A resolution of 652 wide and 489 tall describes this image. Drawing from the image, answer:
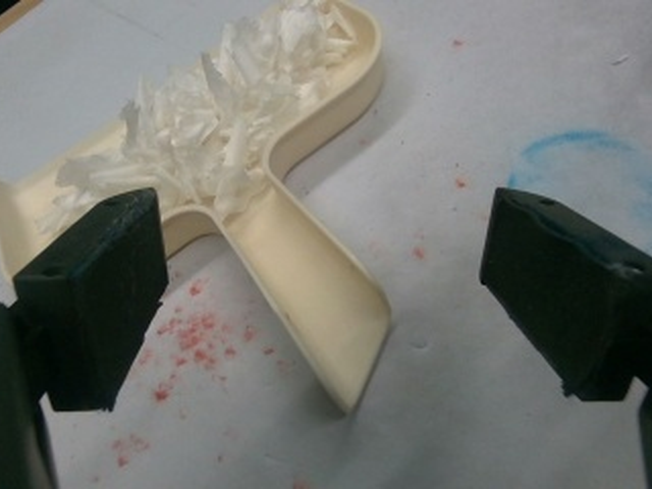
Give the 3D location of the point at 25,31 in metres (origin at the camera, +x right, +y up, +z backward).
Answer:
(-0.217, 0.154, -0.305)

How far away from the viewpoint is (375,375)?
4.92 inches

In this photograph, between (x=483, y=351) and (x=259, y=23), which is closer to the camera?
(x=483, y=351)

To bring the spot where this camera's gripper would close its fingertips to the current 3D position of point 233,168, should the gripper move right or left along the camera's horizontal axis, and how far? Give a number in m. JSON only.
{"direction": "left", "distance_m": 0.032}

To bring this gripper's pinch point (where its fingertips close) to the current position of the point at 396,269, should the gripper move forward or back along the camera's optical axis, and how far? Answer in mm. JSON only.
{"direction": "forward", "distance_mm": 32}

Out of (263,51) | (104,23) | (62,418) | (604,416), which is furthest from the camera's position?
(104,23)

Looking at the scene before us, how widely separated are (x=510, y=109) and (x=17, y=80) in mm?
293

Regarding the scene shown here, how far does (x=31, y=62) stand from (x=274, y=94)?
220mm

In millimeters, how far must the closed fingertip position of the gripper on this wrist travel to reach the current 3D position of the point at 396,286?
41

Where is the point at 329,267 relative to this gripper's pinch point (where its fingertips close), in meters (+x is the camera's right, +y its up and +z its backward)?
(0.002, -0.012, -0.038)

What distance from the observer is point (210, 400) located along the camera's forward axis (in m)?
0.133

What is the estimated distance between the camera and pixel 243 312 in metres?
0.145

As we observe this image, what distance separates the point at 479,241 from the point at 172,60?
0.190 metres

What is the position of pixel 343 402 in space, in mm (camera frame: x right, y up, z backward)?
(5, -43, -121)

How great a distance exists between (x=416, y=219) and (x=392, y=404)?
5.9 cm

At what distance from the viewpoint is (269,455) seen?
0.396ft

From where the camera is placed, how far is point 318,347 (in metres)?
0.133

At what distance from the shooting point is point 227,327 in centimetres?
14.4

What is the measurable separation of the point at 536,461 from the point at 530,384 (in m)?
0.018

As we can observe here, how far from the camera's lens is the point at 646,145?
14.0cm

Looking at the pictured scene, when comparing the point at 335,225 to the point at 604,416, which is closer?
the point at 604,416

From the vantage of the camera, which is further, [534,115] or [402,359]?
[534,115]

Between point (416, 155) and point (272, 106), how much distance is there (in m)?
0.056

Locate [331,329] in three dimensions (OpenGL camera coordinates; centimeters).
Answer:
(0.1, -2.6, -13.5)

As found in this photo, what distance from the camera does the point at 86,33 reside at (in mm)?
278

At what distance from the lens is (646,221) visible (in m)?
0.128

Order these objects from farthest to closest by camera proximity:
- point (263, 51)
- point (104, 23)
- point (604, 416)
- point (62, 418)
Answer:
1. point (104, 23)
2. point (263, 51)
3. point (62, 418)
4. point (604, 416)
